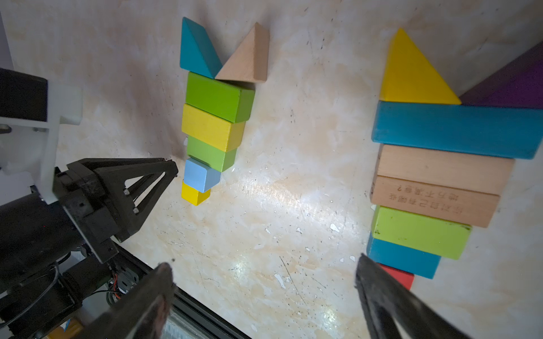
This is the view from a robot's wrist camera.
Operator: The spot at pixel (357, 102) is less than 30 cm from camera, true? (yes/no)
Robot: yes
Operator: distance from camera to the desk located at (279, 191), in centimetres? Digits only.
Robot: 21.3
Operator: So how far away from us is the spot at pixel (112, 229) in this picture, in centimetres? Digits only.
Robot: 17.0
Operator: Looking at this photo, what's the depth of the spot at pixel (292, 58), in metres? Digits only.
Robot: 0.173
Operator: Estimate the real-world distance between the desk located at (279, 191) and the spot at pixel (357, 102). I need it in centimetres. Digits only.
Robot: 11.1
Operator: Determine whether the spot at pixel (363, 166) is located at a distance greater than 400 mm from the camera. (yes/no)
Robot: no
